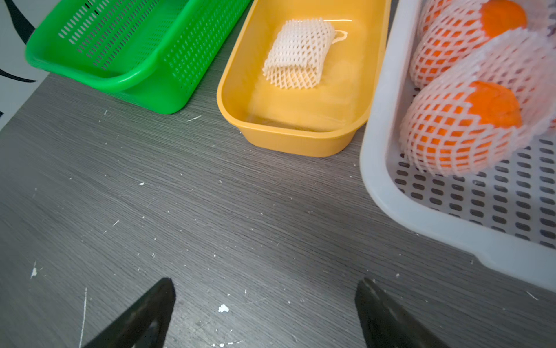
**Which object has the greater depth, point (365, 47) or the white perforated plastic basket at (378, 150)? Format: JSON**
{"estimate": "point (365, 47)"}

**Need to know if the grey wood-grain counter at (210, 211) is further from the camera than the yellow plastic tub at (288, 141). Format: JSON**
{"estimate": true}

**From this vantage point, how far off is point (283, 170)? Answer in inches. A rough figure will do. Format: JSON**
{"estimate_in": 9}

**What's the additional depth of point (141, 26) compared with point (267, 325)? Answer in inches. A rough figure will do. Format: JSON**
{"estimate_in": 8}

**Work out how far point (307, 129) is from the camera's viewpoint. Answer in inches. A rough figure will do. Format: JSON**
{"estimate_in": 10}

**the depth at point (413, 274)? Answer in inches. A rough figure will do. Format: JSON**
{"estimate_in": 7}

